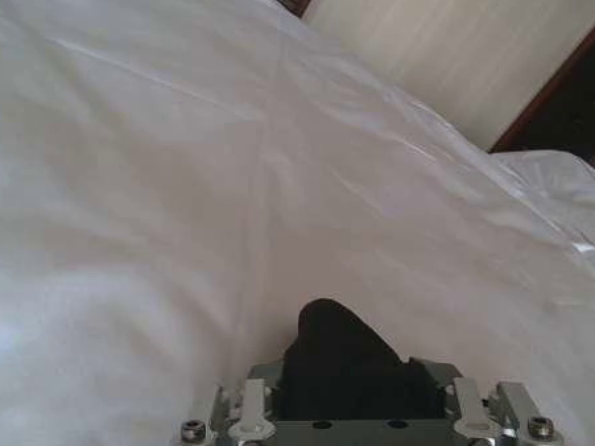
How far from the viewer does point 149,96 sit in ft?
1.295

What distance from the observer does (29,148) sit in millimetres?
265

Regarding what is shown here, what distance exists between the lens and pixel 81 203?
9.72 inches

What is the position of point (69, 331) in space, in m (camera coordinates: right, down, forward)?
(-0.081, 0.039, 0.187)

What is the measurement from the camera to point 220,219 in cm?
30.3

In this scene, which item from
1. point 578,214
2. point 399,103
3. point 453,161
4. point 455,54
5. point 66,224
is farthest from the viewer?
point 455,54

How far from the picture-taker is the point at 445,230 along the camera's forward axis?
54.9cm

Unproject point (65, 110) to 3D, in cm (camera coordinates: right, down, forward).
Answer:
(-13.7, -6.6, 31.8)

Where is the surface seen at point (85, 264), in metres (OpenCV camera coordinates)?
(-0.086, 0.017, 0.215)

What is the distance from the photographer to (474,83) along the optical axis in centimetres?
325.0

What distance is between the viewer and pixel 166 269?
0.237 metres

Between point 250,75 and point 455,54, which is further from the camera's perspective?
point 455,54

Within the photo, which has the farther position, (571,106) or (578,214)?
(571,106)

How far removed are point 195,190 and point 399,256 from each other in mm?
184

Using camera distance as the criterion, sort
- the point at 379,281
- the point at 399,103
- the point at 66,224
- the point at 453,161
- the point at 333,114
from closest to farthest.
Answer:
the point at 66,224 < the point at 379,281 < the point at 333,114 < the point at 453,161 < the point at 399,103

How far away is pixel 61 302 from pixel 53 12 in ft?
1.102

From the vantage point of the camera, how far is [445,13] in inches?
119.80

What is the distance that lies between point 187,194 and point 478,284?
0.970 feet

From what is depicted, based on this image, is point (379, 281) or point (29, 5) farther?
point (29, 5)

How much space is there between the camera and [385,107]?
0.866 meters

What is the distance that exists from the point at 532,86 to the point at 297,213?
3.369 meters

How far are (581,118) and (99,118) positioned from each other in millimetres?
3468

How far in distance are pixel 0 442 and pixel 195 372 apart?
6.9 centimetres
